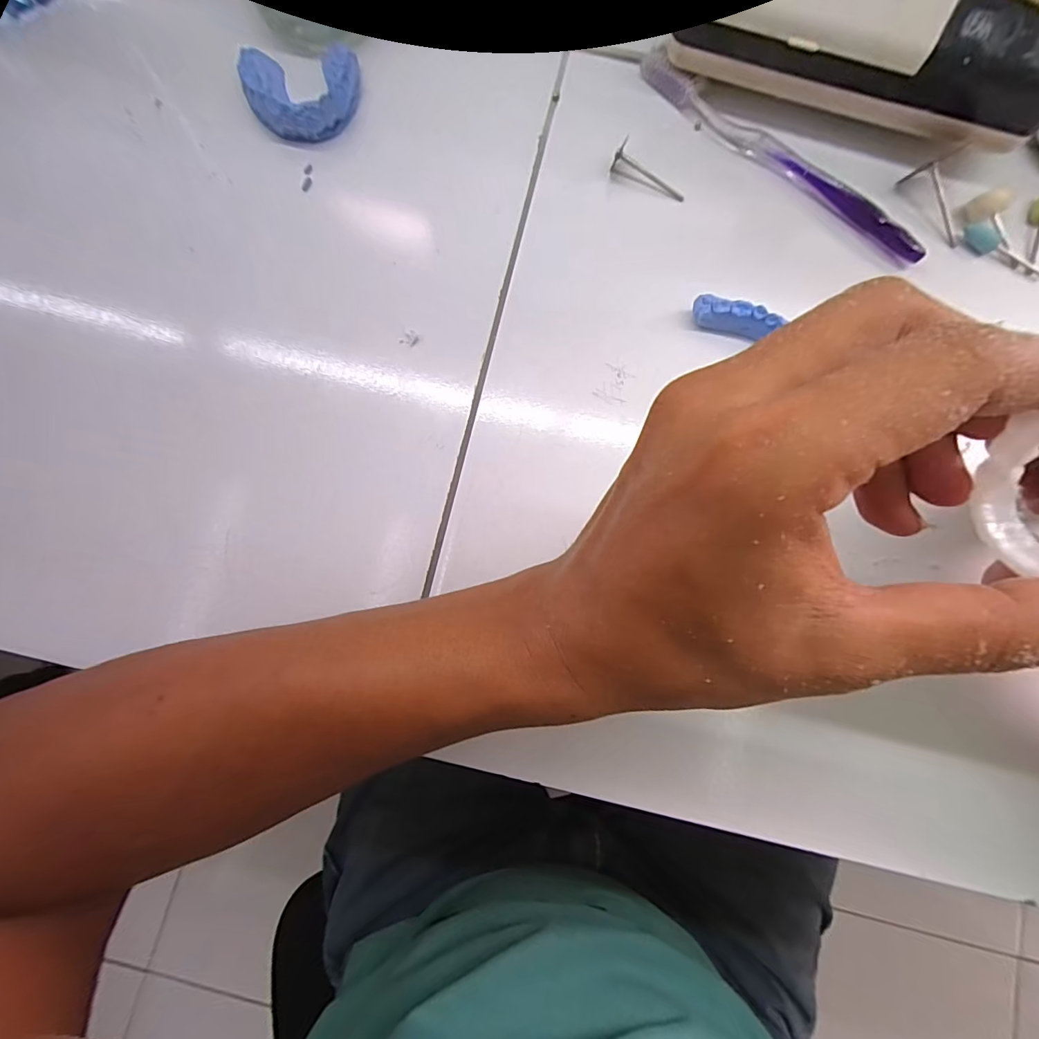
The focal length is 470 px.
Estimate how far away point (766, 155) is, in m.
0.257
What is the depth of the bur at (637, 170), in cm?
26.1
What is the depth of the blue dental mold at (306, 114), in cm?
25.9
